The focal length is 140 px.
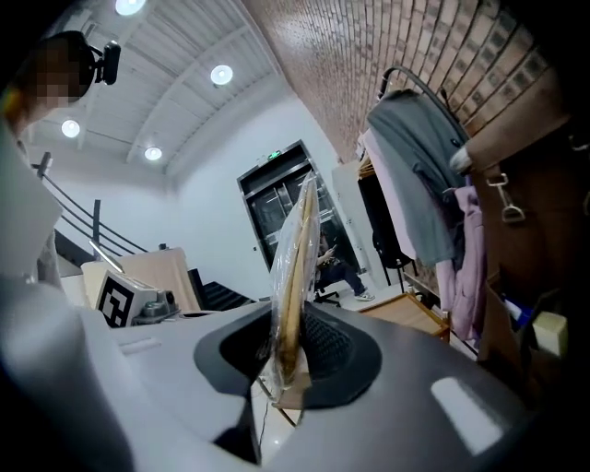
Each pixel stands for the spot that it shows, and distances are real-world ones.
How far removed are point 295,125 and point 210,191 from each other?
9.948ft

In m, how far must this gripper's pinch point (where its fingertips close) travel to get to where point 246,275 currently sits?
3.706

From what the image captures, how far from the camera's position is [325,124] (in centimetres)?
238.2

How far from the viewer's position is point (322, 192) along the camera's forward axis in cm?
305.8

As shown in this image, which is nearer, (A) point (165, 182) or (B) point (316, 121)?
(B) point (316, 121)

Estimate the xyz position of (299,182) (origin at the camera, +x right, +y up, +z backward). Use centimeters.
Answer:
(19.7, 122.4, -327.5)

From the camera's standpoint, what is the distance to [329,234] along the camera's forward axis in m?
3.011

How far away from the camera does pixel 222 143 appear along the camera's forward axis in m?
3.671

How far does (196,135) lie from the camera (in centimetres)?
400.5

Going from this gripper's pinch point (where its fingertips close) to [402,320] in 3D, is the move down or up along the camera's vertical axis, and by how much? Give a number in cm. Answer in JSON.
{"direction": "down", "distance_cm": 25.8}

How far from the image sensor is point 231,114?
359.0 centimetres

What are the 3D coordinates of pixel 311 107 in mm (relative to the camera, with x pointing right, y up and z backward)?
(466, 2896, -2574)

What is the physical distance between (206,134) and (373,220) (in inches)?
226.95

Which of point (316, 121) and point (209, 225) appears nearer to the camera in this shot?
point (316, 121)

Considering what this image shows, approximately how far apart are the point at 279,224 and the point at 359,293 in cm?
234.2

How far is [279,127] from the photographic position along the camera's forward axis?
10.469 feet

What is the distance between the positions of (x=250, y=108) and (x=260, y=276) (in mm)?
5019

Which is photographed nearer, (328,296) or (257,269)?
(328,296)

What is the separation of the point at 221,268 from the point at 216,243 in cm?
72.9

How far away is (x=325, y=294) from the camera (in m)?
2.305

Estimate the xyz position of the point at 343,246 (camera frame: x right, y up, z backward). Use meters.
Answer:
(1.128, -0.310, -2.885)

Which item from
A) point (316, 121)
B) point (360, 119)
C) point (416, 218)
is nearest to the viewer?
point (416, 218)

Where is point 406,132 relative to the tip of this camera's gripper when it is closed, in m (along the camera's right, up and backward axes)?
(0.378, 0.376, -0.208)

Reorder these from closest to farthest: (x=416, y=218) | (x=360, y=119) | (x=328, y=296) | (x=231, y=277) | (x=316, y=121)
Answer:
(x=416, y=218) → (x=360, y=119) → (x=328, y=296) → (x=316, y=121) → (x=231, y=277)

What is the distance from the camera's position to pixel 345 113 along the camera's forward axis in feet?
4.374

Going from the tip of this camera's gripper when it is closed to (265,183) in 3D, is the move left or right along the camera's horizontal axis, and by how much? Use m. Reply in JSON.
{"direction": "left", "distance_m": 0.622}

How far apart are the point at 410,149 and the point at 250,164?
3764mm
